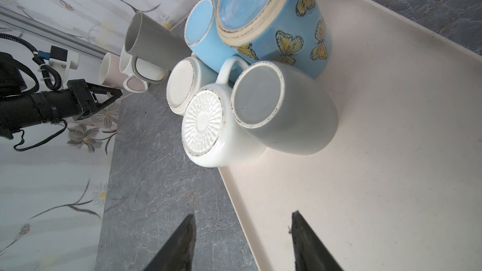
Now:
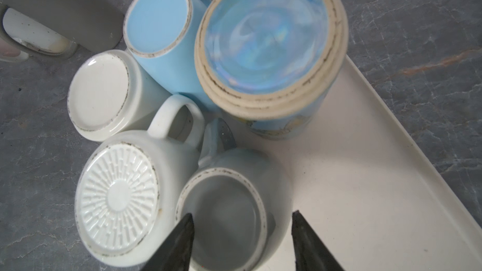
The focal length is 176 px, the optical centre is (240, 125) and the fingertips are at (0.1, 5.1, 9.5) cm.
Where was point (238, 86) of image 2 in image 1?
[236, 26]
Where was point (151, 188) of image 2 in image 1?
[218, 111]
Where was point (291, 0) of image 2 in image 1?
out of view
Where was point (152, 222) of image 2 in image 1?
[220, 130]
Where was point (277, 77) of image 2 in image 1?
[256, 9]
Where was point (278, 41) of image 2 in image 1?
out of view
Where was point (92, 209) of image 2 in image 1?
[189, 133]
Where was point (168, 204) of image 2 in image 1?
[228, 116]
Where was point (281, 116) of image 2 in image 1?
[262, 32]
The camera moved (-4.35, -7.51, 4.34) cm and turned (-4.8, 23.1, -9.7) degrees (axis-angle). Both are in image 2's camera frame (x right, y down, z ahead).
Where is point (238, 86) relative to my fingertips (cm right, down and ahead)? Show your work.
In image 1: (236, 26)
Lens distortion: small, but non-square pixels can throw off triangulation
Depth by eye ≈ 8.6 cm
Right of the camera = (x - centre x) · depth / focal length = (238 - 240) · 8.6 / 176 = -0.1 cm
Down from the camera = (y - centre y) · depth / focal length = (86 - 125) · 8.6 / 176 = -1.9 cm
Offset = (right, down, depth) - fingertips = (-0.1, -1.9, 8.6) - (0.1, 5.1, 9.5) = (-0.2, -7.0, -0.9) cm
Between the fingers? no
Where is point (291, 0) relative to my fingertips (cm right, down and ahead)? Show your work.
In image 1: out of view, so can't triangulate
Depth by eye ≈ 8.7 cm
Right of the camera ≈ 2.5 cm
Down from the camera ≈ -5.8 cm
Offset = (right, down, depth) - fingertips = (2.5, -5.8, 8.7) - (0.1, 5.1, 9.5) = (2.4, -10.9, -0.8) cm
Between the fingers? no
